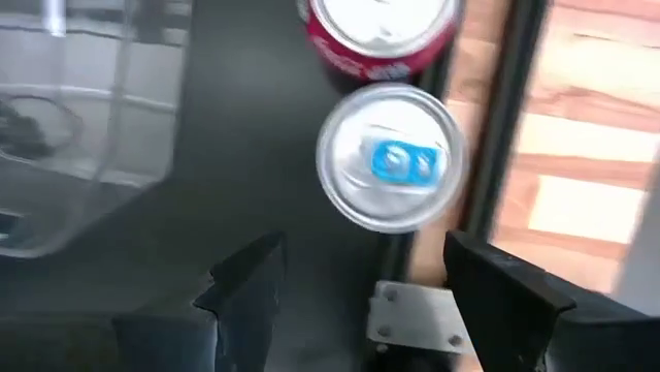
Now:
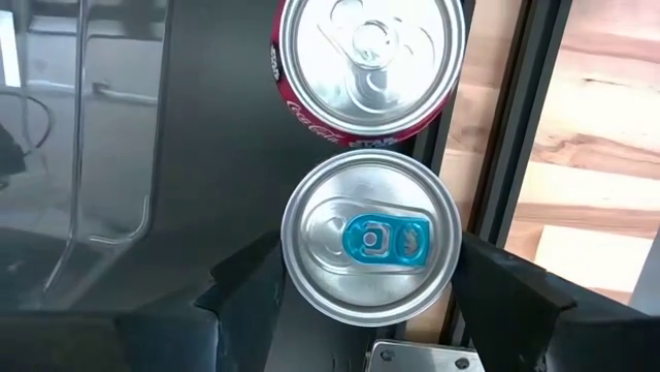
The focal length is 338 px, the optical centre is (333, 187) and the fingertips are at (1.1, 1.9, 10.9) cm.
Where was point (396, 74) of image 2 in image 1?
out of view
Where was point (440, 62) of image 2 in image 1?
out of view
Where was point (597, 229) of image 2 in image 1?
[592, 180]
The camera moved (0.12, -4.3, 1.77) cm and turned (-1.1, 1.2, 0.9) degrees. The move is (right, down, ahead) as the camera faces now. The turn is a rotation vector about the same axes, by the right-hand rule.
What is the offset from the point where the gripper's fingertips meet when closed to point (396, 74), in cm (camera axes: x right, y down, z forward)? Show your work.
In image 1: out of view, so can't triangulate
Estimated depth: about 9.7 cm
Right of the camera = (x - centre x) * depth / focal length = (396 - 333) * 9.7 / 338 = 1.8 cm
Down from the camera = (y - centre y) * depth / focal length = (74 - 187) * 9.7 / 338 = -3.2 cm
From the fingertips = (right, down, depth) - fingertips = (1.8, -3.2, 9.7) - (1.1, 1.9, 10.9) = (0.7, -5.1, -1.2) cm
Between the fingers? no
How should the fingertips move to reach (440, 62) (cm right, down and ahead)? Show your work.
In image 1: out of view, so can't triangulate
Estimated depth: about 9.7 cm
Right of the camera = (x - centre x) * depth / focal length = (440 - 333) * 9.7 / 338 = 3.1 cm
Down from the camera = (y - centre y) * depth / focal length = (62 - 187) * 9.7 / 338 = -3.6 cm
From the fingertips = (right, down, depth) - fingertips = (3.1, -3.6, 9.7) - (1.1, 1.9, 10.9) = (2.0, -5.5, -1.2) cm
Between the fingers? no
